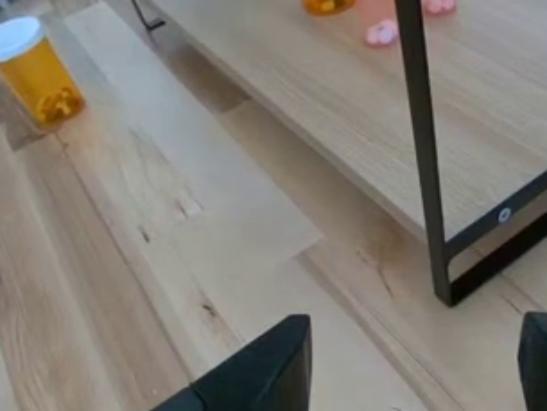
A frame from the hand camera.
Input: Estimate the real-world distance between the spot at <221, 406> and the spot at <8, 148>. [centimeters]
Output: 45.4 cm
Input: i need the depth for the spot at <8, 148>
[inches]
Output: 18.8 in
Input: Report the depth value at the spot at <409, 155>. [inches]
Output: 11.1 in
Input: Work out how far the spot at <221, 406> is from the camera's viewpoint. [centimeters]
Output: 7.0 cm
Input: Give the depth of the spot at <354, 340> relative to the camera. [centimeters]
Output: 27.2 cm
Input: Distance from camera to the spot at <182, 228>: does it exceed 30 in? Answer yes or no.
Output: no
